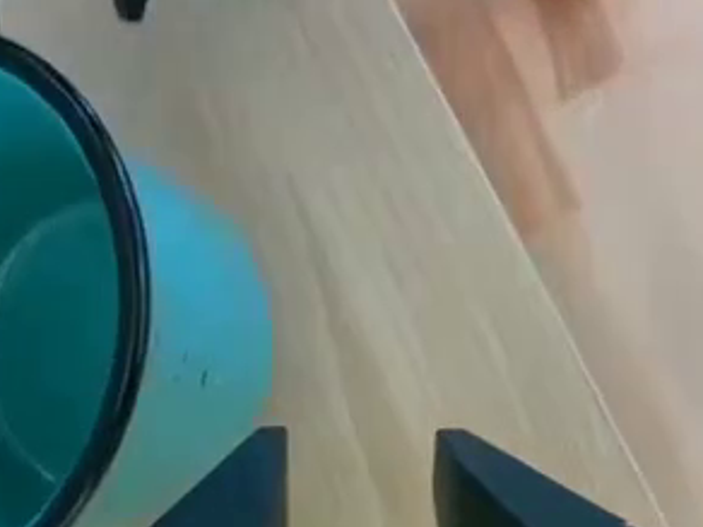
(1) the camera and point (369, 282) more than 10 centimeters apart?
Solution: yes
(2) Which is at a greater distance from the camera, point (629, 388) or point (487, 405)?
Solution: point (629, 388)
(3) Give the depth of point (480, 80) relative to the camera. Answer in centimeters.
Solution: ~38.3 centimeters
(4) distance camera point (514, 92)
Answer in centimeters.
Solution: ~37.7 centimeters
(5) quick q: point (97, 56) under 16 centimeters from the cam?
Solution: no
